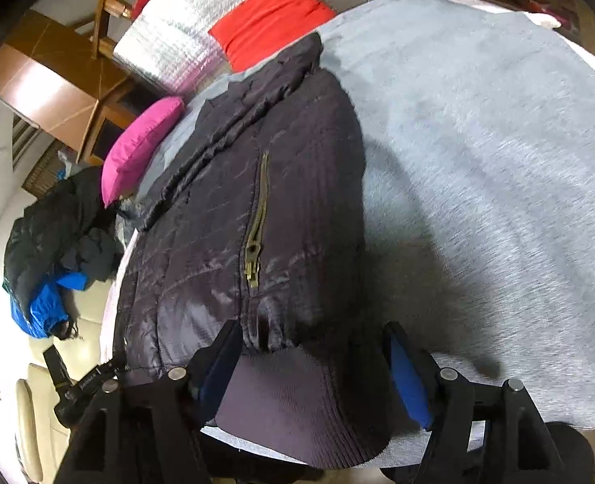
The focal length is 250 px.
Prompt: Give the depth of pixel (118,166) relative to the camera.
Response: About 57.5 cm

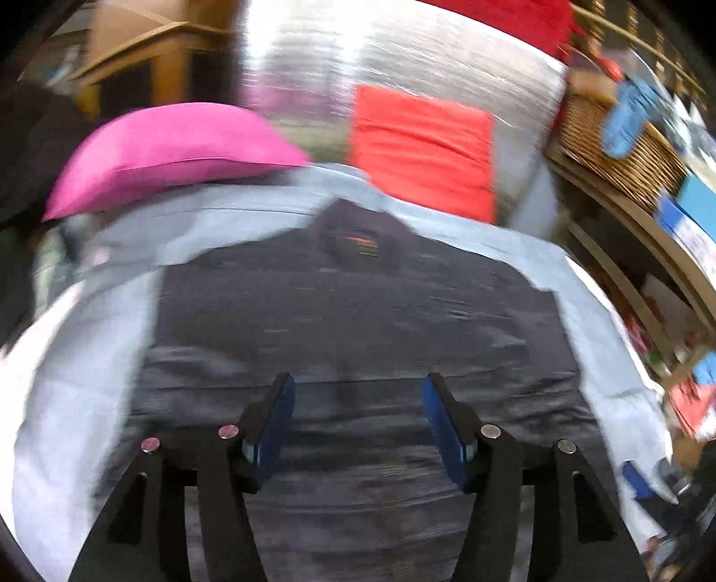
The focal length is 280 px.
Prompt: Give the depth of pixel (511,351) relative to the camera.
Response: About 29.3 cm

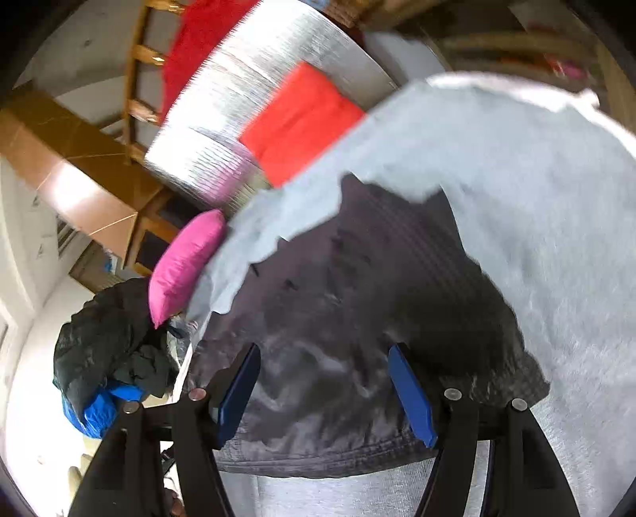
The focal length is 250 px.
Prompt: Give the depth of pixel (396,360) relative to the camera.
Response: About 10.3 cm

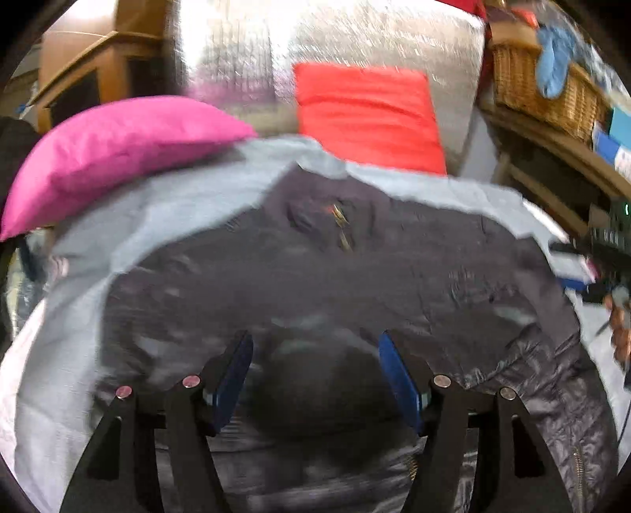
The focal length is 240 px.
Prompt: Give the depth of pixel (446,285) relative to the camera.
Response: About 18.6 cm

